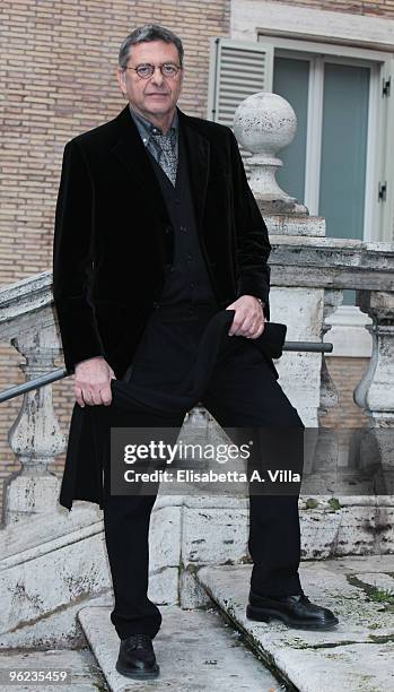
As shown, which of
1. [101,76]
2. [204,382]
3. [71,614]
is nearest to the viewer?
[204,382]

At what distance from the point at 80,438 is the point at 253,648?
847 mm

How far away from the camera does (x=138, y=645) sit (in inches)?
110

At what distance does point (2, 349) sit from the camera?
8.52 m

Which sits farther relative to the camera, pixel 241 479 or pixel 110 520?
pixel 241 479

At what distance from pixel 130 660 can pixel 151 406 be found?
727 mm

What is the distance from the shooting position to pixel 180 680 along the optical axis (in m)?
2.81

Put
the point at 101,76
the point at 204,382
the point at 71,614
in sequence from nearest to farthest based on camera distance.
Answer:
the point at 204,382
the point at 71,614
the point at 101,76

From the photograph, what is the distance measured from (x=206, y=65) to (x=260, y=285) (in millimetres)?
6485

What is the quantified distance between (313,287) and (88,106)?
219 inches

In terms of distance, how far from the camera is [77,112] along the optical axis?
8.77 m

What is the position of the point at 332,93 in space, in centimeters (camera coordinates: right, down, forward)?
(131, -244, 948)

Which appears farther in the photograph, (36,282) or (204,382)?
(36,282)

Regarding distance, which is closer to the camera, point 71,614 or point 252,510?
point 252,510

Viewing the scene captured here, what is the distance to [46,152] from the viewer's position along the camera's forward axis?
8727 mm

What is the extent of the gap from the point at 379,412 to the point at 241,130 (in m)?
1.25

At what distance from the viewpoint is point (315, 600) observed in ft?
10.5

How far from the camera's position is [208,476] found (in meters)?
3.73

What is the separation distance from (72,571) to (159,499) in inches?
15.9

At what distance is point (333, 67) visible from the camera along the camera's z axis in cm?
947

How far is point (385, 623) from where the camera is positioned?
118 inches

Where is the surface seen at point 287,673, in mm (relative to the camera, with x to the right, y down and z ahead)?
(245, 888, 2660)

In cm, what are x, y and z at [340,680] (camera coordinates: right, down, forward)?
(37, 85, 250)
